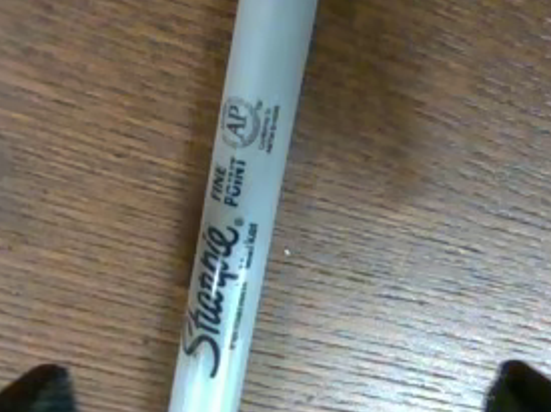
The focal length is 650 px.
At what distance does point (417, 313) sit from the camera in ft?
0.397

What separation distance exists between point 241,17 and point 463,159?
45 millimetres

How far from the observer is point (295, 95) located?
0.094 meters

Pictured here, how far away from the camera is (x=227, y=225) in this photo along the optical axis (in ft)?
0.324

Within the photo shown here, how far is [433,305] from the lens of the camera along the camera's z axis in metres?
0.121

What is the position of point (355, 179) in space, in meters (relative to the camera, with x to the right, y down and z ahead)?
(0.014, -0.005, 0.109)

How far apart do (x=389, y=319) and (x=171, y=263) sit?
41 mm

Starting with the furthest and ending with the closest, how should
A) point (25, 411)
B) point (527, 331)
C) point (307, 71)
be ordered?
point (527, 331) → point (307, 71) → point (25, 411)

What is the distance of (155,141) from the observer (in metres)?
0.105

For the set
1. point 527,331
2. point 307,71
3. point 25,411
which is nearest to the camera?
point 25,411

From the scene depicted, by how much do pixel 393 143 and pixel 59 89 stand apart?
0.177 ft

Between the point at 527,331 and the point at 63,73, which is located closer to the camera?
the point at 63,73

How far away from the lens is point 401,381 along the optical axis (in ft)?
0.418

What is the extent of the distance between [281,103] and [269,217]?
18mm

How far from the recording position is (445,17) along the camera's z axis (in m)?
0.099

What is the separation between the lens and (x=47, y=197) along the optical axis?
0.353 feet

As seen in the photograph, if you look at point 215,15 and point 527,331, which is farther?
point 527,331

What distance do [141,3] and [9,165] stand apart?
1.35 inches

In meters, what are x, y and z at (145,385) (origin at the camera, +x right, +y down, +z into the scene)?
(-0.024, 0.034, 0.125)

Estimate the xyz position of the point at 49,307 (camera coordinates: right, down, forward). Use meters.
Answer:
(-0.040, 0.018, 0.117)

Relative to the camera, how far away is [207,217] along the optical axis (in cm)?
10.1
